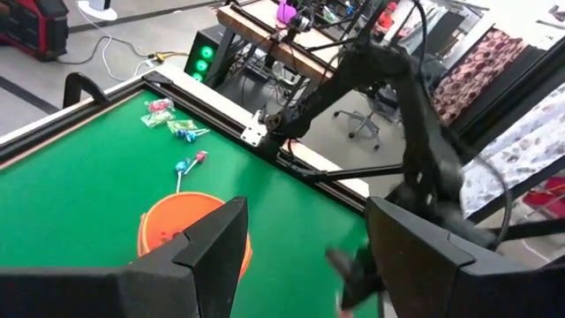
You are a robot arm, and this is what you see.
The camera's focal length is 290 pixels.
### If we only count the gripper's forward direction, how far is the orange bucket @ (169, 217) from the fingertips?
11.0 inches

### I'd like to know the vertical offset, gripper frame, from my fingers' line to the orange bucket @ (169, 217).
6.8 inches down

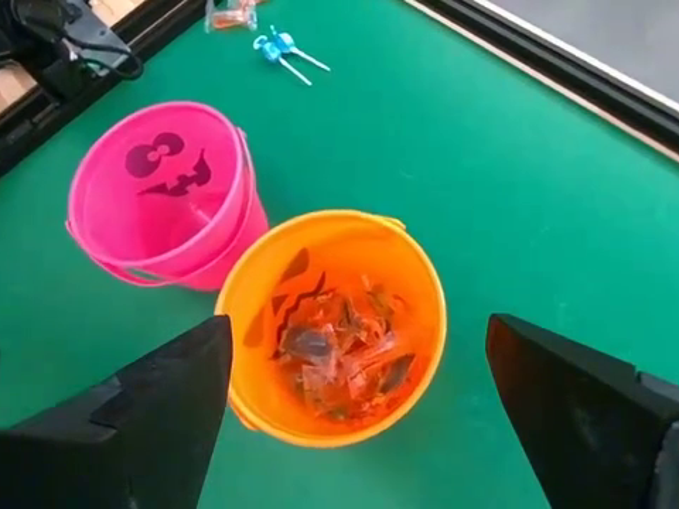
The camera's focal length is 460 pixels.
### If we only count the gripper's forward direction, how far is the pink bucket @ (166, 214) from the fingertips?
13.5 inches

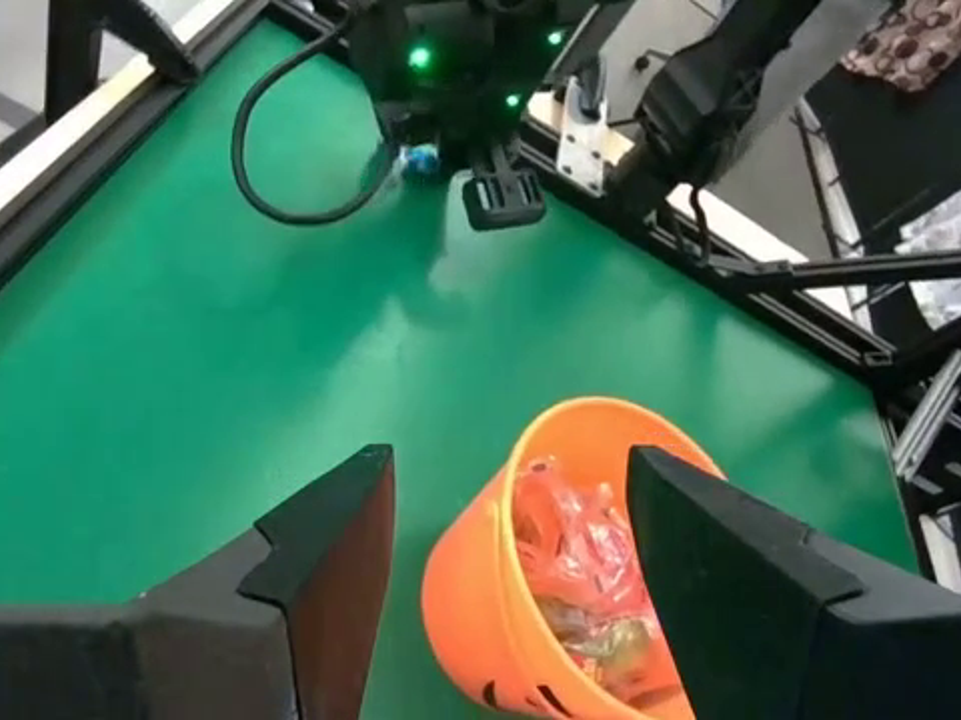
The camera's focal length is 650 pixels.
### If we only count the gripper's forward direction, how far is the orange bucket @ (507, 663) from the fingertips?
4.6 inches

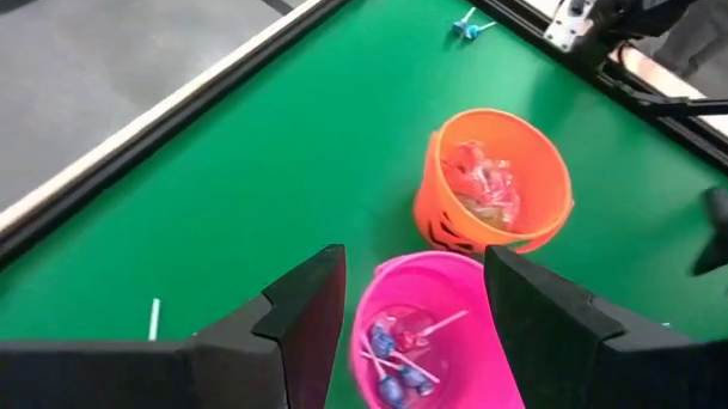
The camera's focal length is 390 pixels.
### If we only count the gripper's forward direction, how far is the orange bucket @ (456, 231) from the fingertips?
9.9 inches

